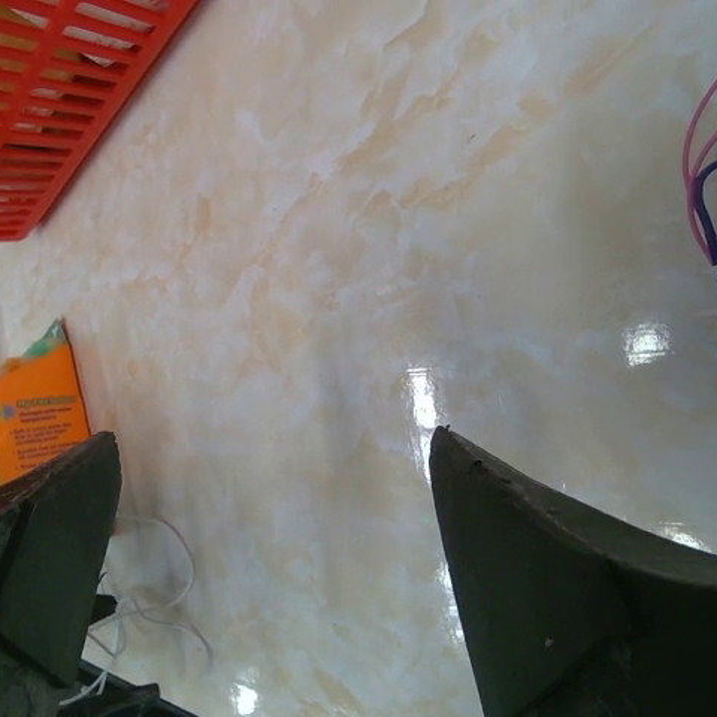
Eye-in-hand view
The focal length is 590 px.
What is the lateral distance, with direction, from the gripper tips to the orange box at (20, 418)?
0.170 m to the left.
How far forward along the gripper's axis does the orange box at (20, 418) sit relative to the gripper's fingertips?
0.134 m.
